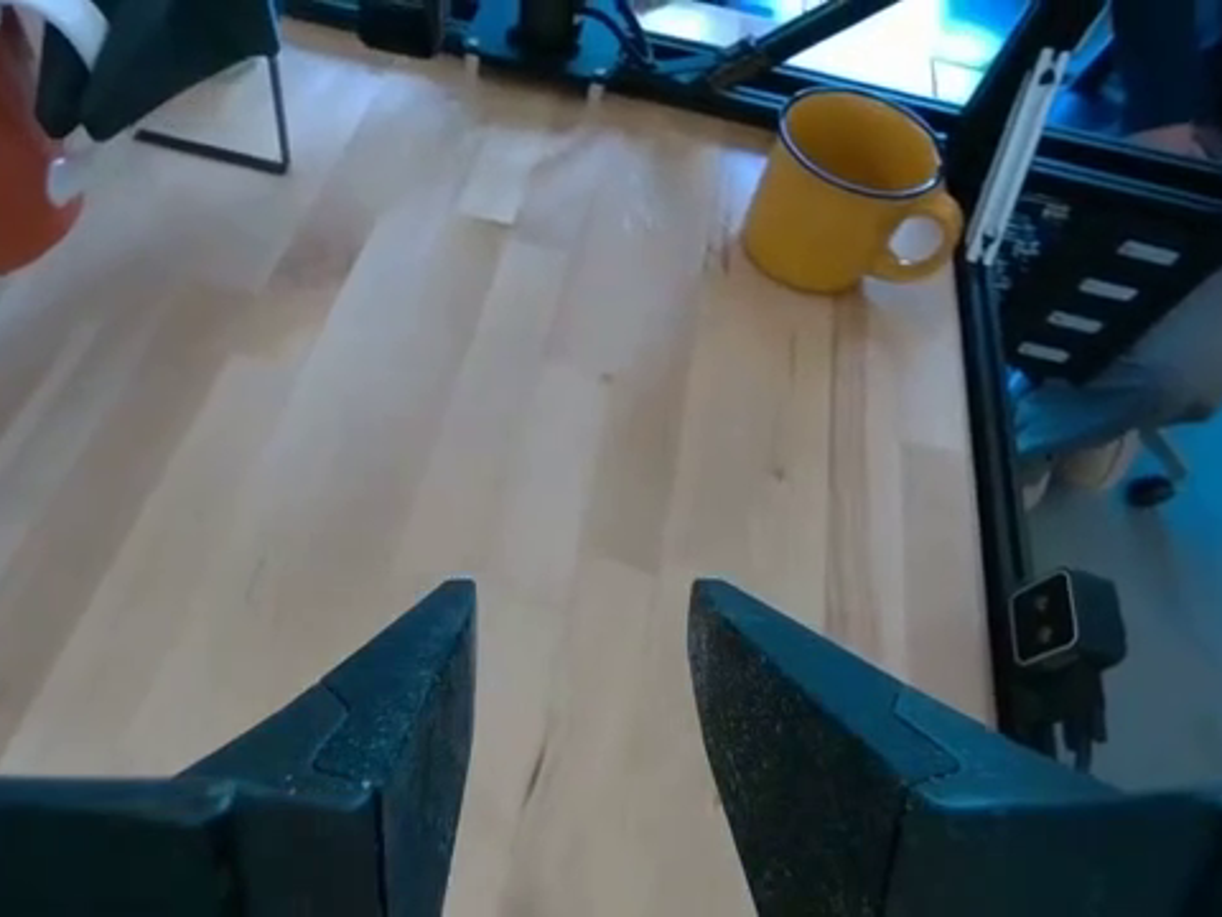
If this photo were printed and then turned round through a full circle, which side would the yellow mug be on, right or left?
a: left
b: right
b
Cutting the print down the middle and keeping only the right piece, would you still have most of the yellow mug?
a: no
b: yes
b
